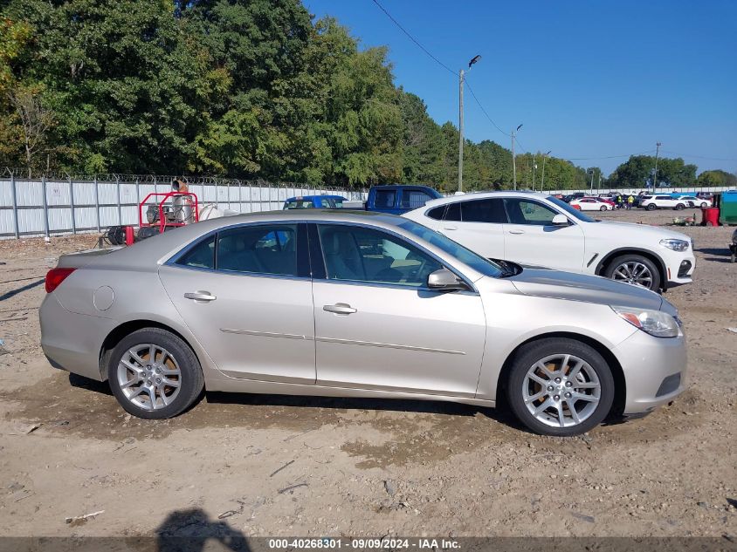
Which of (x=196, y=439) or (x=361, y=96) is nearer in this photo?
(x=196, y=439)

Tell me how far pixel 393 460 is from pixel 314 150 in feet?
138

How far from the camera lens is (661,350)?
13.0 ft

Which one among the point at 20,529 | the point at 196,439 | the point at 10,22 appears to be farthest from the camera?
the point at 10,22

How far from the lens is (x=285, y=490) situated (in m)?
3.48

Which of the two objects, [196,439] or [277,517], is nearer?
[277,517]

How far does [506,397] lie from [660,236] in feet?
17.8

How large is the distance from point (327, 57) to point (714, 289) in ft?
127

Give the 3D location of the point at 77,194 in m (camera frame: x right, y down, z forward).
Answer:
(-11.86, -3.34, 23.60)

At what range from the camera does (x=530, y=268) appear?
496 cm

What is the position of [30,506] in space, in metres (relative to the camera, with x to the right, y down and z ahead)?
(-1.96, 1.34, 3.36)

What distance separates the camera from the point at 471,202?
31.0 ft

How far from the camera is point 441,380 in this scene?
4.12 metres

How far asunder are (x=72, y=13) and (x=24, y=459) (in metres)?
28.6

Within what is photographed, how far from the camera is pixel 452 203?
9.60 metres

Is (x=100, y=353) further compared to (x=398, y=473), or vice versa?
(x=100, y=353)

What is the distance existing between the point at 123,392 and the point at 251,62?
3664cm

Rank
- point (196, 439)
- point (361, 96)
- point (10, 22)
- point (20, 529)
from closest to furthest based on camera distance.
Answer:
point (20, 529), point (196, 439), point (10, 22), point (361, 96)

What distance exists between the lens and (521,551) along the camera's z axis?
2869mm

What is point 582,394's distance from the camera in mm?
4019

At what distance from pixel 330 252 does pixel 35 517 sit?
8.15 feet

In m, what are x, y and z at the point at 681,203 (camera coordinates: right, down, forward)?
(30.25, -7.01, 55.98)

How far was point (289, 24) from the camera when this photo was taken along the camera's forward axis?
38.6 metres
